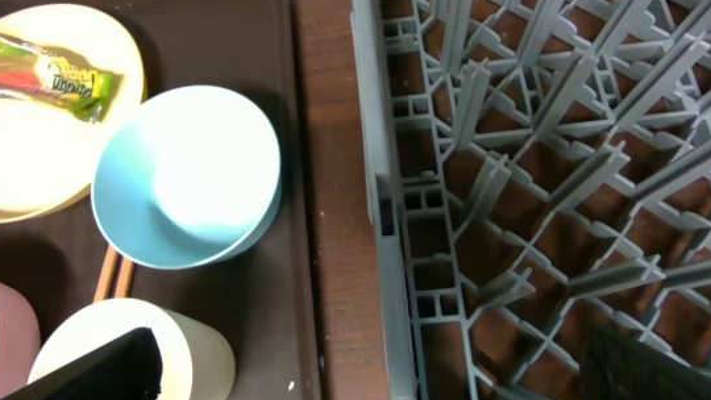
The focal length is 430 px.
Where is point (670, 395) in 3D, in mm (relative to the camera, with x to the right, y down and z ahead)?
(51, 32, 67)

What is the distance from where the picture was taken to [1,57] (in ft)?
1.051

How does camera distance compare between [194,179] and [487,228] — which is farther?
[194,179]

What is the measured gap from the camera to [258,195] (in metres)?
0.293

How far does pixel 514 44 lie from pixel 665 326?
20.9cm

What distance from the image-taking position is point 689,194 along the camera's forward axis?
0.263 meters

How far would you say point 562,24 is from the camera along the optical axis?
0.974 ft

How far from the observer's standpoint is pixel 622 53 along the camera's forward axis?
291 mm

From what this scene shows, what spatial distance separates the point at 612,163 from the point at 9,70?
0.407 meters

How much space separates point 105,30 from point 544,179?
1.144 feet

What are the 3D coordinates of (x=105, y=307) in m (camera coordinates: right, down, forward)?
(-0.113, 0.049, 0.194)

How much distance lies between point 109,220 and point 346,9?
0.765 ft

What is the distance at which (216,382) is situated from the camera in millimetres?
225

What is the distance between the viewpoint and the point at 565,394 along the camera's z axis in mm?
233

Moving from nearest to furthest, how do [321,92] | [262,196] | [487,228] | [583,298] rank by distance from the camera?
[583,298]
[487,228]
[262,196]
[321,92]

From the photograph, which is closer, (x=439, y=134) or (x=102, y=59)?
(x=439, y=134)

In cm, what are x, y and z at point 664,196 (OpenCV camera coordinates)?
(18.1, -0.2, 24.5)

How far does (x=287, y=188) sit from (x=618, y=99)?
230mm

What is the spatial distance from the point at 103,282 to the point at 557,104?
0.309 m

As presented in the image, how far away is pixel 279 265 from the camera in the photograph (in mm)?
282

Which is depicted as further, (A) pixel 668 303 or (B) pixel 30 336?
(B) pixel 30 336

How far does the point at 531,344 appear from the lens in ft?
0.794

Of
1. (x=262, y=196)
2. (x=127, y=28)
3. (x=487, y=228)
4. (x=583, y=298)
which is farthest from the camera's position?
(x=127, y=28)
